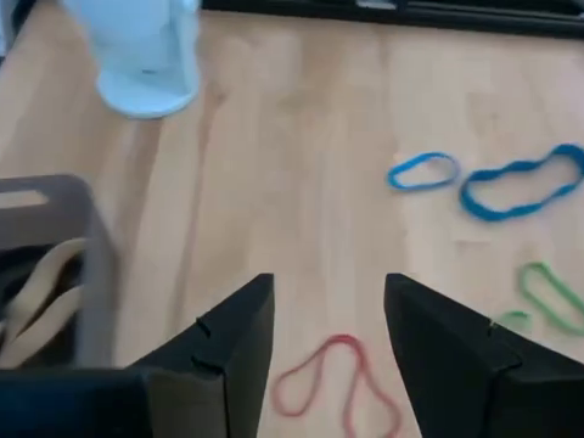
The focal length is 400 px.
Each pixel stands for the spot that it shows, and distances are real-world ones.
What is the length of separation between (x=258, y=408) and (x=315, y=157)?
1.060ft

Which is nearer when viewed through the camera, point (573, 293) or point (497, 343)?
point (497, 343)

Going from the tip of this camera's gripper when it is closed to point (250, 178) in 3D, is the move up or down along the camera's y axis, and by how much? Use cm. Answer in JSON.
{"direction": "up", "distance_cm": 5.8}

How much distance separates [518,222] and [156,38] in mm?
369

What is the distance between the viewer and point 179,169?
371mm

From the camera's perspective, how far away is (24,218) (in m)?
0.290

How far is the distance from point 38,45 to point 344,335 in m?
0.452

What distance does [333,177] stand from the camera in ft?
1.250

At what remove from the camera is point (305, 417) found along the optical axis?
277 mm

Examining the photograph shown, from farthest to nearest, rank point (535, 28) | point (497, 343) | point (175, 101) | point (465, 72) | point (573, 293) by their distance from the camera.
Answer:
1. point (535, 28)
2. point (465, 72)
3. point (175, 101)
4. point (573, 293)
5. point (497, 343)

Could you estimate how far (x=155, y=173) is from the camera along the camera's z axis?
0.367 meters

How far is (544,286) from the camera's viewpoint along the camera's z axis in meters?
0.342

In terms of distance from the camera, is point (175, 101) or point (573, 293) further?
point (175, 101)

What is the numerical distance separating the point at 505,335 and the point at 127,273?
302mm

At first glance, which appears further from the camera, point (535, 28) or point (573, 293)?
point (535, 28)

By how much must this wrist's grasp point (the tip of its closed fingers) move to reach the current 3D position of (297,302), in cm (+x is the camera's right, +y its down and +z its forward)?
(-0.6, 4.8, 20.9)

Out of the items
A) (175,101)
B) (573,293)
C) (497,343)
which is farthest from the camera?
(175,101)

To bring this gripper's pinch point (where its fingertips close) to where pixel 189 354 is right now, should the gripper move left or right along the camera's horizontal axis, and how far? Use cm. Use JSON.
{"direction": "left", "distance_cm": 2.6}

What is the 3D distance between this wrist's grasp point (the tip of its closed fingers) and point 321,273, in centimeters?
22.5

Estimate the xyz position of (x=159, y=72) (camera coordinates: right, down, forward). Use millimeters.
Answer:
(-131, -146, 392)

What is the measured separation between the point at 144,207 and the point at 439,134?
307mm

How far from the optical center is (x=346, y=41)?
1.585 ft

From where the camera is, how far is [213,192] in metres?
0.362

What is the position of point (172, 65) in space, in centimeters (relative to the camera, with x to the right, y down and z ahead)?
(-11.6, -14.9, 38.2)

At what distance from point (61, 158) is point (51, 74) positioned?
0.117 metres

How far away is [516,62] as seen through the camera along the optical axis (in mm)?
490

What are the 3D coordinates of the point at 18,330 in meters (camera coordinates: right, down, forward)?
(-0.185, 0.075, 0.263)
